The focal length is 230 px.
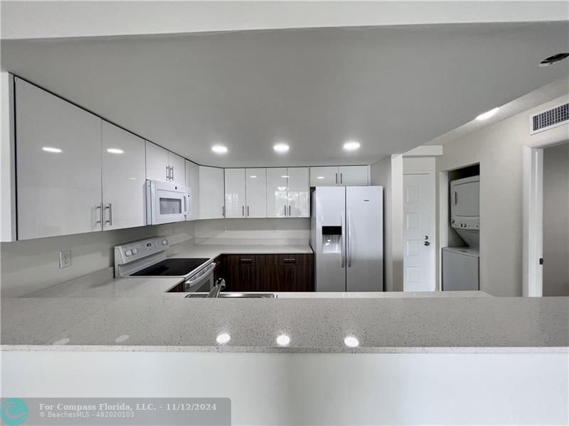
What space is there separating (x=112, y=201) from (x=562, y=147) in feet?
15.4

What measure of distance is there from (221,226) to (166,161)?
1715 millimetres

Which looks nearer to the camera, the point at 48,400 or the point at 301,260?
the point at 48,400

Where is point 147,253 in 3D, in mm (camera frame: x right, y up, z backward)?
(-1433, -428, -2381)

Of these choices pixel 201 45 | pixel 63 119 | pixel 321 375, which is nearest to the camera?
pixel 321 375

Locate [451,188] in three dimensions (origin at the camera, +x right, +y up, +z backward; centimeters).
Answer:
(256, 37, -347)

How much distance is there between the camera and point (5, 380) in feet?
2.19

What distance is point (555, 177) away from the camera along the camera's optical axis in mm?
2773

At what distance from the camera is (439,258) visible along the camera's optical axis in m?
3.63

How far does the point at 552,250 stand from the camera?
9.02 ft

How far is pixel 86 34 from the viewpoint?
2.51 feet

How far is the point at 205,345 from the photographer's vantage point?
2.02ft

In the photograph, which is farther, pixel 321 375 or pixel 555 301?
pixel 555 301

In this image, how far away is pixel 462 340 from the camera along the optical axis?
619 mm

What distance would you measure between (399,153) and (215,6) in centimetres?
237

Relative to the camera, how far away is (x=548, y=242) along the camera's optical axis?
9.05 feet

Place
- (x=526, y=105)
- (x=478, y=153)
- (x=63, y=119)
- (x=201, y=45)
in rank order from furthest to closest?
(x=478, y=153) > (x=526, y=105) > (x=63, y=119) > (x=201, y=45)

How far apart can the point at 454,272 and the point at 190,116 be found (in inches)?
154

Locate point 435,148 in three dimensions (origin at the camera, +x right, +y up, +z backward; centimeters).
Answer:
(234, 100, -353)

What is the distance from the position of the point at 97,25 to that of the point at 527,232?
138 inches

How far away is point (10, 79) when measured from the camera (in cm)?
99

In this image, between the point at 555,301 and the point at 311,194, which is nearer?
the point at 555,301

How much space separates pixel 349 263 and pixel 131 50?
2714 mm
